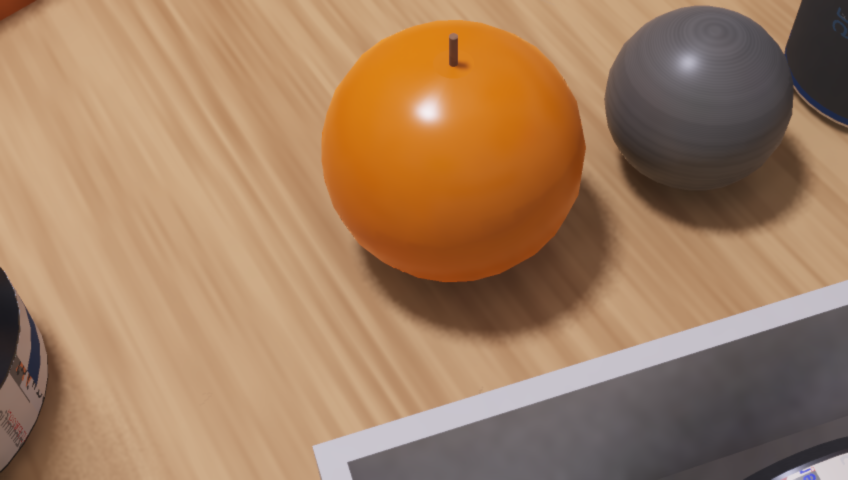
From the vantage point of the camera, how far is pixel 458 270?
30.5 cm

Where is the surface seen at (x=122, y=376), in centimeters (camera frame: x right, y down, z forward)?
(-9.1, 4.1, 32.0)

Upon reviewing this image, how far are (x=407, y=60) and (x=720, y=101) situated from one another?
9.5 cm

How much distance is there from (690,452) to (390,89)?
5.06 inches

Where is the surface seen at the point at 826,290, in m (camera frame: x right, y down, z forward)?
(0.093, 0.012, 0.244)

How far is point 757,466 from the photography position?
29.6 cm

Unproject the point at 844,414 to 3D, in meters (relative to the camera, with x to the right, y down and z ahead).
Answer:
(0.121, 0.050, 0.303)

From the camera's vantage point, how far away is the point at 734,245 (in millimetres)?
345

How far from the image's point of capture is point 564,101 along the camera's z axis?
0.301 metres

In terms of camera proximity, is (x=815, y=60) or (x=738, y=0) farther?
(x=738, y=0)

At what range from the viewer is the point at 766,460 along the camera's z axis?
297 millimetres

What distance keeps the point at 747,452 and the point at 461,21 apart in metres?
0.149

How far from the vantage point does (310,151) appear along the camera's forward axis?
37.2cm

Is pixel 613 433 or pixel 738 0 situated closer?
pixel 613 433

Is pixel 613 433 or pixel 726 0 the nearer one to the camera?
pixel 613 433

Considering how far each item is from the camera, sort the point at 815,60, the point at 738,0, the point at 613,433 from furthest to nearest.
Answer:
1. the point at 738,0
2. the point at 815,60
3. the point at 613,433

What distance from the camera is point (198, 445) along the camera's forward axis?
1.003 feet

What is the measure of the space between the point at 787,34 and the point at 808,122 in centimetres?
4.6

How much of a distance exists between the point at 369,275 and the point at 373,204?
2.00 inches

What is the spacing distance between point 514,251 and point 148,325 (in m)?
0.118

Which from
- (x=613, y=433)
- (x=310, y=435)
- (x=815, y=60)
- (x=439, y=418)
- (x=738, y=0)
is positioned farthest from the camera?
(x=738, y=0)

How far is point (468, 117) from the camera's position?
284 millimetres

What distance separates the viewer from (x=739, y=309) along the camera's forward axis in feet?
1.083
